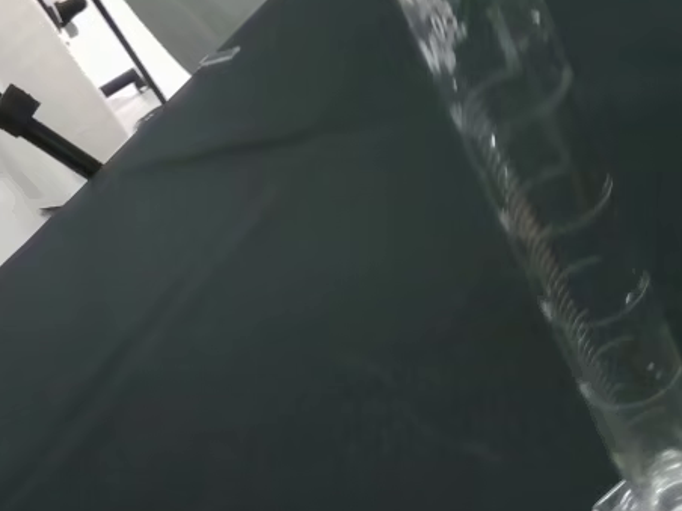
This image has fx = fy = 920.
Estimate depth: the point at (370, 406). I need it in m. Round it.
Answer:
0.39 meters.
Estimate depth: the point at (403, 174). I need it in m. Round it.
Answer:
0.53 meters.
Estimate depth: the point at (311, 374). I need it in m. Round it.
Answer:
0.42 meters.
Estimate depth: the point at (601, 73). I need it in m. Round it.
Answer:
0.52 meters.
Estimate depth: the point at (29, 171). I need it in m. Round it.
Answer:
2.92 meters.
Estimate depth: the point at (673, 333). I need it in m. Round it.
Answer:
0.34 meters.
